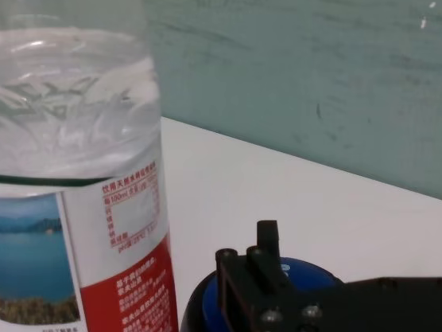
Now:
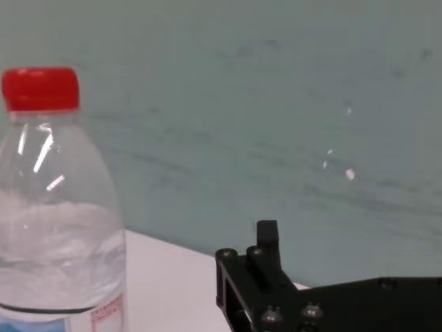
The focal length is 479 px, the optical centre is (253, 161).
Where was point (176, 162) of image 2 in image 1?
[222, 34]
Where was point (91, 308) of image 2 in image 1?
[102, 179]
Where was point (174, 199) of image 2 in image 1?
[219, 81]
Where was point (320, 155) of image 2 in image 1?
[418, 11]
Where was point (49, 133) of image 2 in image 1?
out of view
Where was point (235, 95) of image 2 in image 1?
out of view
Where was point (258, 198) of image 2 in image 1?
[326, 76]
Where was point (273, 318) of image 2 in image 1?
on the gripper
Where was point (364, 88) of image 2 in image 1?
out of view
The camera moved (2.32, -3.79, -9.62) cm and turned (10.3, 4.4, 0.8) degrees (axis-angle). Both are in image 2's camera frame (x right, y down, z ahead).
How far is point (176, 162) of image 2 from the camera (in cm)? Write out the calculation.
Same point in image 1: (222, 34)
Lens distortion: small
Corrected for the turn = (222, 34) rotated by (-10.3, -4.4, -0.8) degrees = (185, 123)
Disparity in y = 123 - 162 = -39 px
Pixels from centre = 123 - 161 = -38 px
Depth = (focal length × move down - pixels from centre × move ahead) / disparity = (479 × (-3.79) - (-38) × (-9.62)) / (-39) = (-1815.41 - 365.56) / (-39) = -2180.97 / (-39) = 55.9 cm
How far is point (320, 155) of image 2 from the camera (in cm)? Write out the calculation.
Same point in image 1: (418, 11)
Lens distortion: small
Corrected for the turn = (418, 11) rotated by (-10.3, -4.4, -0.8) degrees = (371, 102)
Disparity in y = 102 - 155 = -53 px
Pixels from centre = 102 - 161 = -59 px
Depth = (focal length × move down - pixels from centre × move ahead) / disparity = (479 × (-3.79) - (-59) × (-9.62)) / (-53) = (-1815.41 - 567.58) / (-53) = -2382.99 / (-53) = 45.0 cm
